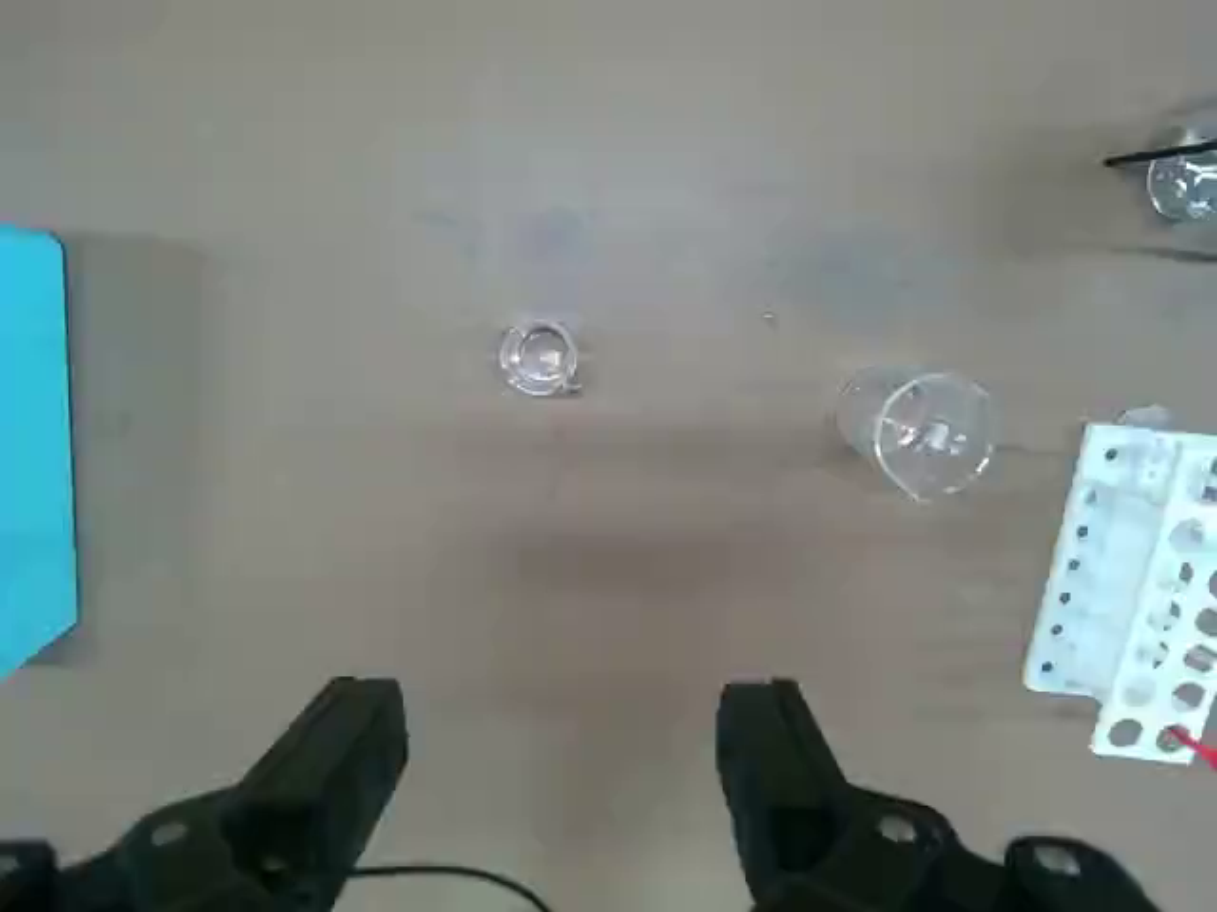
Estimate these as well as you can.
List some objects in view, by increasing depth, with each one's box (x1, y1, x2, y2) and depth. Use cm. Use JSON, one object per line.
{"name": "small glass cup", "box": [835, 367, 996, 502], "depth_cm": 51.3}
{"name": "blue box", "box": [0, 226, 78, 676], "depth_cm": 52.2}
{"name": "small glass cup", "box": [498, 319, 580, 397], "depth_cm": 54.1}

